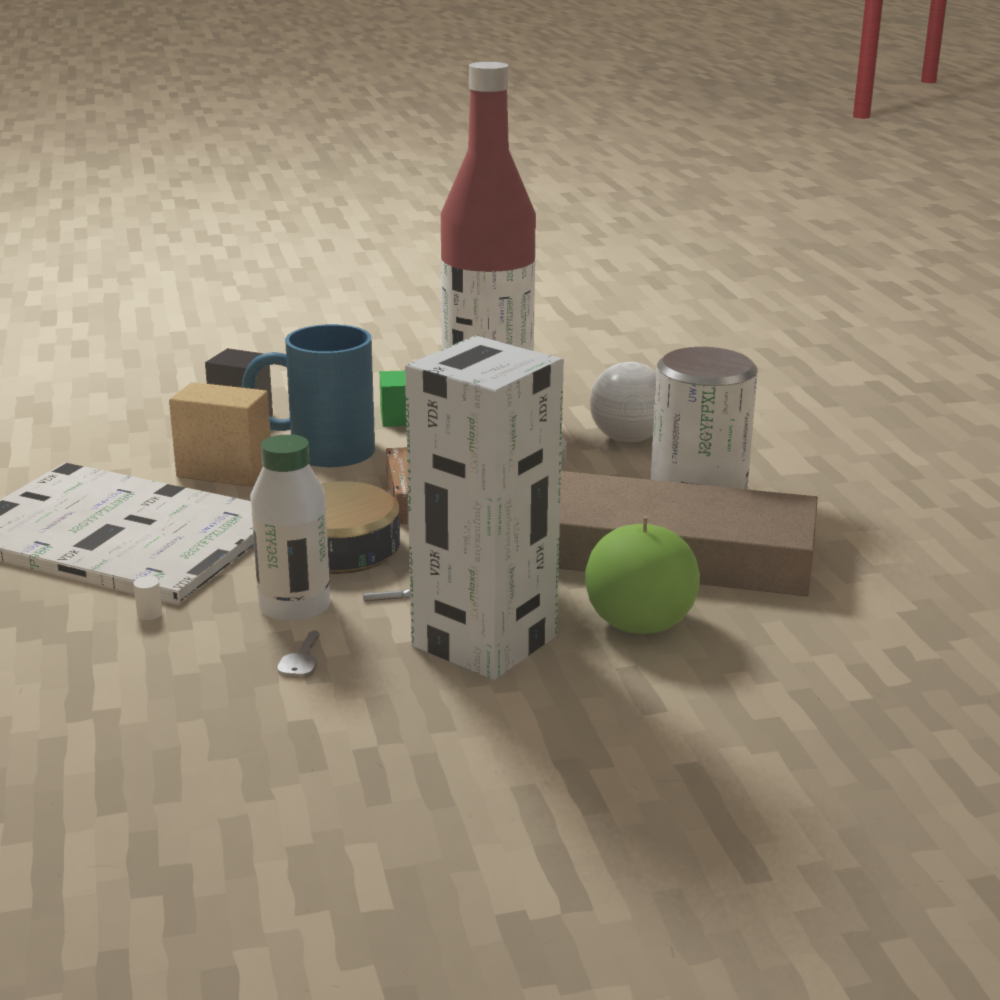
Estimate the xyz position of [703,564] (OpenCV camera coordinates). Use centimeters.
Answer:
(13.9, 4.4, 102.0)

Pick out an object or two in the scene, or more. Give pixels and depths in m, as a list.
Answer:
- can [704, 417]: 1.087 m

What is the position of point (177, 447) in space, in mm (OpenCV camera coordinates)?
(-251, -41, 1168)

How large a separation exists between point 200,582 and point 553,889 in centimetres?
38.6

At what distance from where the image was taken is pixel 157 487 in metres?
1.14

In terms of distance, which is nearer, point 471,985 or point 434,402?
point 471,985

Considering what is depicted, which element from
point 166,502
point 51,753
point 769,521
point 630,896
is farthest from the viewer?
point 166,502

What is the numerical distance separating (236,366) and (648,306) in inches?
19.90

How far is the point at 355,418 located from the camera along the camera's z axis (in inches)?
46.83

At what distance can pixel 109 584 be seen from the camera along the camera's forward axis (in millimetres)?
1017

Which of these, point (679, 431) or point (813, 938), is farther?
point (679, 431)

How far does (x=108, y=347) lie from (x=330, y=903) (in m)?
0.85

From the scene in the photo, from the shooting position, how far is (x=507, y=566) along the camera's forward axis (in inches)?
35.15

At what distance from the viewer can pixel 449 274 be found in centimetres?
118.8

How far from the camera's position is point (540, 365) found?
0.87 meters

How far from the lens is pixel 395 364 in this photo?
1.41m

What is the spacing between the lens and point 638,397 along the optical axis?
1.21 metres

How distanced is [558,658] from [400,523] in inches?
8.50
